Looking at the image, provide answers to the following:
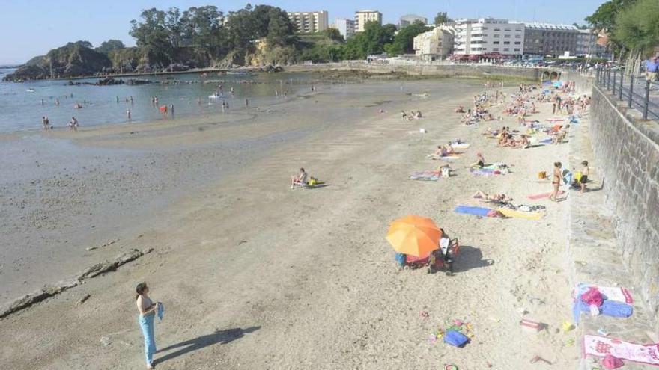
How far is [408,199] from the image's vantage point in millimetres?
14641

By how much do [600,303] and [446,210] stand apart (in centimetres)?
648

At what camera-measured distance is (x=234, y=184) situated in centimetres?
1767

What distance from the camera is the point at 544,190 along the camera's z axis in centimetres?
1431

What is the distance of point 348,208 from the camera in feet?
46.3

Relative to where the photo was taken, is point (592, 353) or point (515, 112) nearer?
point (592, 353)

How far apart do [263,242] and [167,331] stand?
13.2ft

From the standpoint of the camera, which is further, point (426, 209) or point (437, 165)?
point (437, 165)

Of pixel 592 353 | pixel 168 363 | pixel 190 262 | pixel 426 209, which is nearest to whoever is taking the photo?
pixel 592 353

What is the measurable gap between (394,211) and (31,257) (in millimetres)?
9853

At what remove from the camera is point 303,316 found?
8484 millimetres

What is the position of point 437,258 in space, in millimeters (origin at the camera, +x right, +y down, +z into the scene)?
(2329, 1579, 9773)

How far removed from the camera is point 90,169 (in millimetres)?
20938

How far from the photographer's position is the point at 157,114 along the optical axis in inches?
1671

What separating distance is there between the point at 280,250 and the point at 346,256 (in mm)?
1712

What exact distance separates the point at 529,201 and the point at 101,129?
30.9 meters

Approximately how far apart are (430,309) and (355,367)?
208 cm

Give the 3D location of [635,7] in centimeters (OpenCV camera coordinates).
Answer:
(2197, -1280, 3262)

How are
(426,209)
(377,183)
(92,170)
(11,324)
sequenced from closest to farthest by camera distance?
(11,324)
(426,209)
(377,183)
(92,170)

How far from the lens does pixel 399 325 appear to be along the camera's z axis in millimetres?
8023

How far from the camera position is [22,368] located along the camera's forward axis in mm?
7543

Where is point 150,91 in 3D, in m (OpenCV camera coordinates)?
(-29.10, -15.25, 74.00)

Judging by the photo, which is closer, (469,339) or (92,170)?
(469,339)
